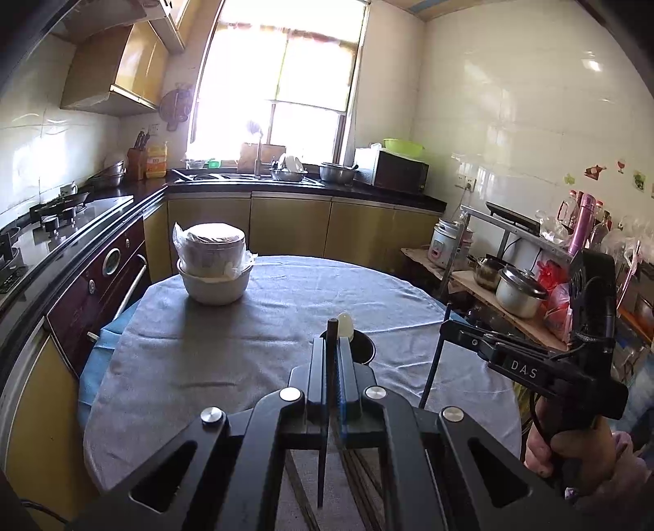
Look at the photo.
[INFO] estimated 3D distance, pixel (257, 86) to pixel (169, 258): 1.322 m
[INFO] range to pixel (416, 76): 1.549 m
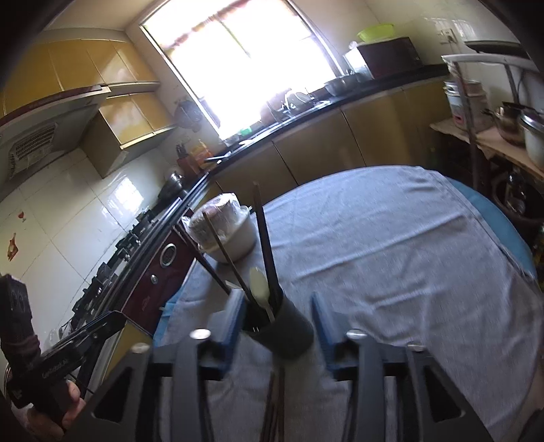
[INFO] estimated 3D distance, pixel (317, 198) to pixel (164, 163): 1.654 m
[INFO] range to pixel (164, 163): 1.635 m
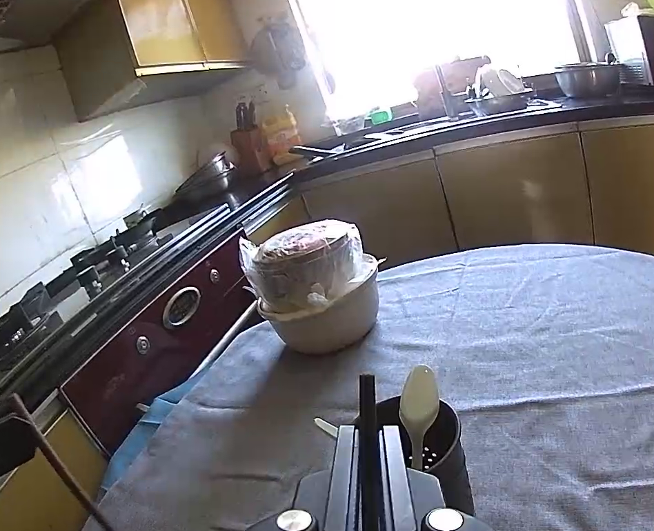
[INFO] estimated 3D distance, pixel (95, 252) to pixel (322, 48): 1.312 m
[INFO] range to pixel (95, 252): 0.962 m
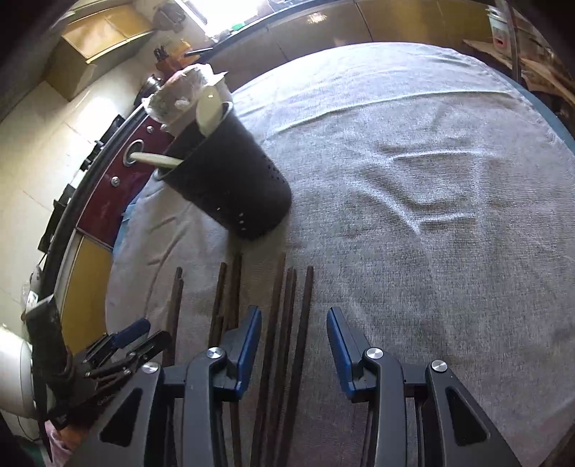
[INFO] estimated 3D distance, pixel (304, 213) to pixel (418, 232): 0.096 m
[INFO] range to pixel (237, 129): 0.131 m
